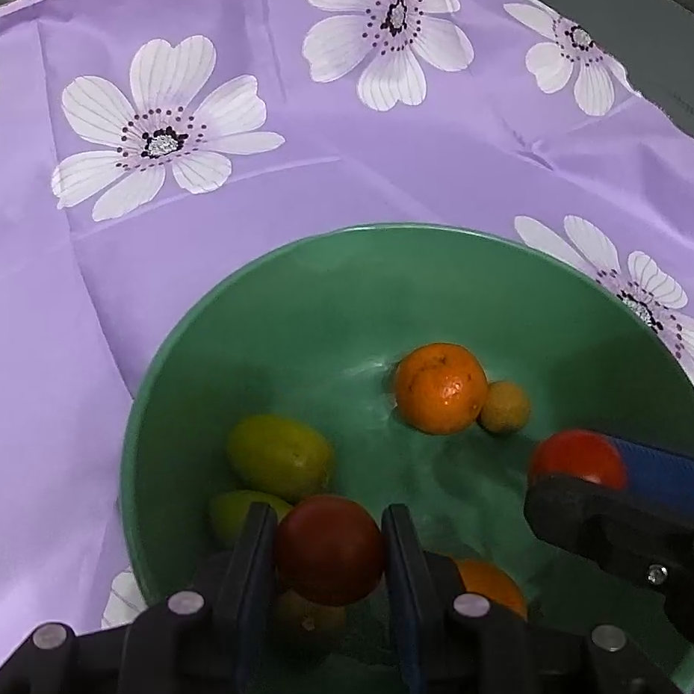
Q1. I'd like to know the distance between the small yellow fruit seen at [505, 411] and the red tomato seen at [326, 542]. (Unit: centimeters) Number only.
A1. 13.3

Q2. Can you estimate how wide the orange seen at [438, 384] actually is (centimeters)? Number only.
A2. 4.2

